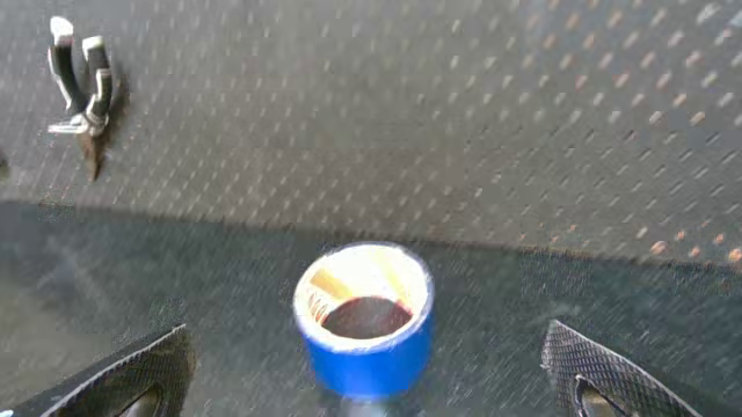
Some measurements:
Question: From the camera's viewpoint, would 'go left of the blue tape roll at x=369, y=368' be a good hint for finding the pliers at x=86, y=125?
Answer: Yes

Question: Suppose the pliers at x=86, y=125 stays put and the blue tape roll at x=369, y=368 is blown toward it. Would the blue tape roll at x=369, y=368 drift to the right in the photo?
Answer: No

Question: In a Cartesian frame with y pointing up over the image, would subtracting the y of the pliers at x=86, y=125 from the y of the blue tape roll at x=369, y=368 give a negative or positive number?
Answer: Negative

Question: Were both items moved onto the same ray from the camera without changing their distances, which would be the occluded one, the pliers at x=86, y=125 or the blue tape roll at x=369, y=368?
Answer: The pliers

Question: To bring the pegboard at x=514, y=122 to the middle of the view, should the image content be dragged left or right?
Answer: Left

